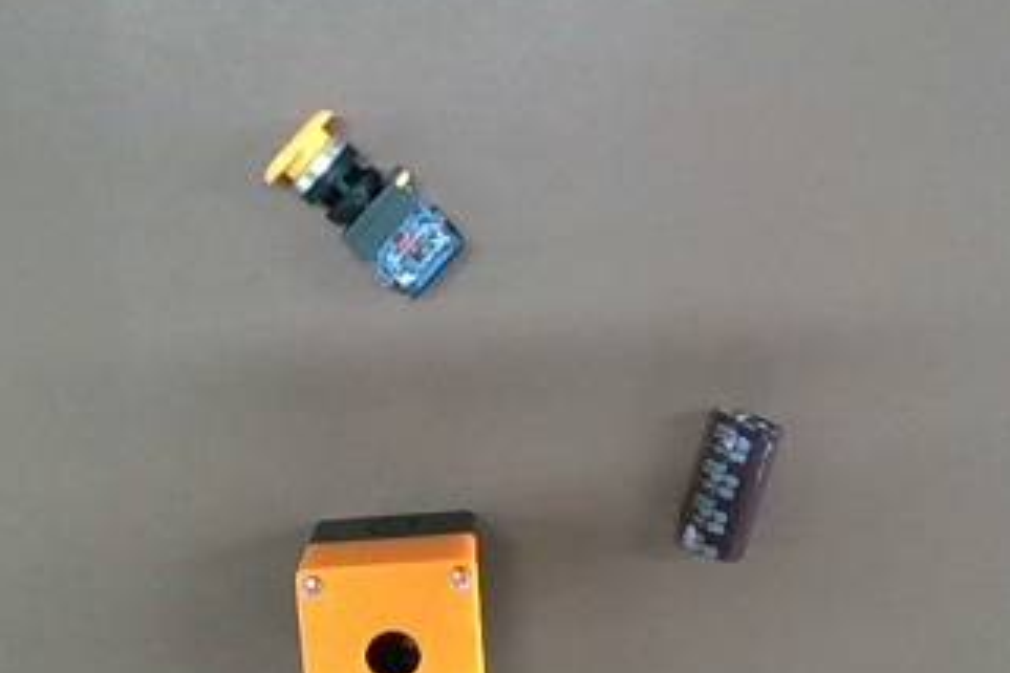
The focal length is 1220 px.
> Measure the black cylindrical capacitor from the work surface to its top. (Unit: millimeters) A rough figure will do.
27 millimeters
